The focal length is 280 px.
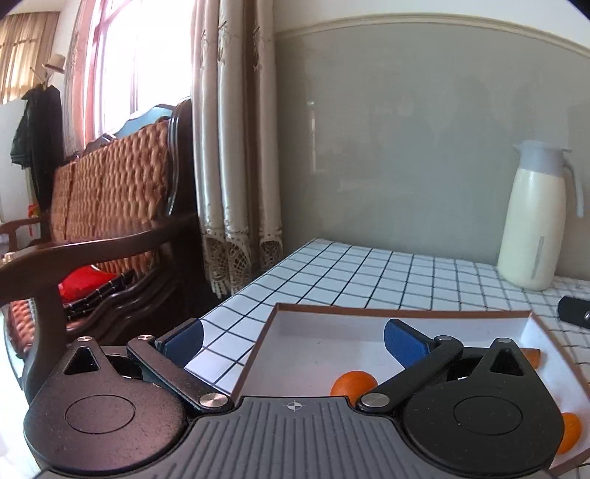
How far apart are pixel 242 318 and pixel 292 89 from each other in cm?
54.7

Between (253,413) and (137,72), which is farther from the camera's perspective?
(137,72)

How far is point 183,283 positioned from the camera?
700 millimetres

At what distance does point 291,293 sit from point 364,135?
0.382m

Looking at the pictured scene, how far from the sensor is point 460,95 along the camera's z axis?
0.428m

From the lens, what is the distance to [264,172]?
60.6cm

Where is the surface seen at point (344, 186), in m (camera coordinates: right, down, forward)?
(0.111, -0.156, 0.615)

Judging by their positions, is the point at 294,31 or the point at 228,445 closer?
the point at 228,445

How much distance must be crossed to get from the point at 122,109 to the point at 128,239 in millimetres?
1079

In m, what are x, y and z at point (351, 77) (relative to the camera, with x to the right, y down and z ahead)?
(0.127, -0.401, 0.524)

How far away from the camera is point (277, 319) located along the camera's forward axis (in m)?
0.300

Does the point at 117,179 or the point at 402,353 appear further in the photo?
the point at 117,179

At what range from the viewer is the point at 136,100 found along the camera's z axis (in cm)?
103.6

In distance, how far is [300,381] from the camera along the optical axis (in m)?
0.248

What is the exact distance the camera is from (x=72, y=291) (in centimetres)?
61.7

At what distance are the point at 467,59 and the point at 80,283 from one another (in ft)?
3.903

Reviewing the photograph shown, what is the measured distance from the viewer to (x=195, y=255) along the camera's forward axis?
705 mm

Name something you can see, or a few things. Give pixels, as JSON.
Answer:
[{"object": "orange", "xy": [354, 383]}, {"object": "wooden chair", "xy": [111, 228]}]
